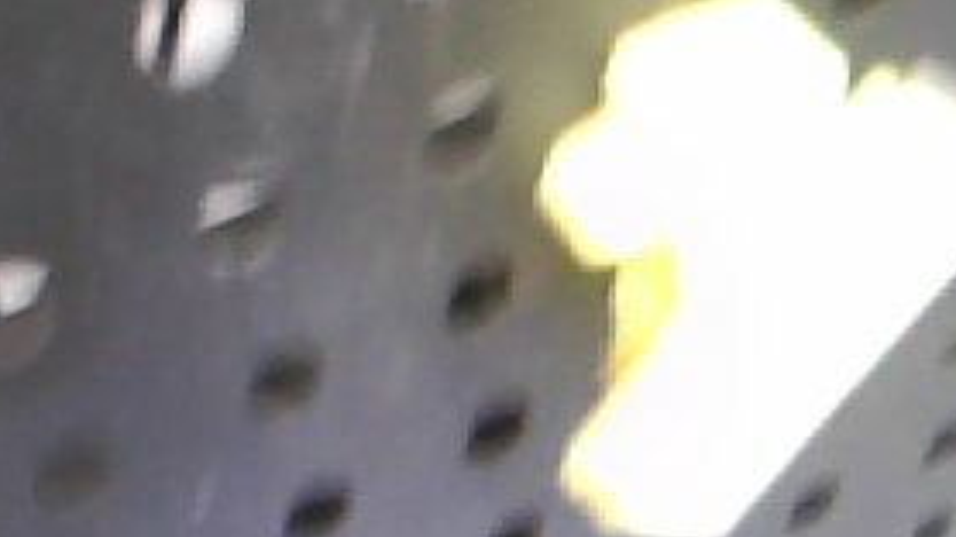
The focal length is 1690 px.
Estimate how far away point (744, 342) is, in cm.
11.7
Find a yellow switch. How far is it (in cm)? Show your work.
Pixel: (778, 211)
Endpoints: (582, 119), (867, 368)
Span in pixels = sqrt((867 - 582)^2 + (368 - 119)^2) = 378 px
Physical span: about 2.7 cm
Depth = focal length * physical span / span in pixels = 1690 * 2.7 / 378 = 12.1 cm
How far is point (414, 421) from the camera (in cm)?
13.2
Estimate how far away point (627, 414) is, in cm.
12.0
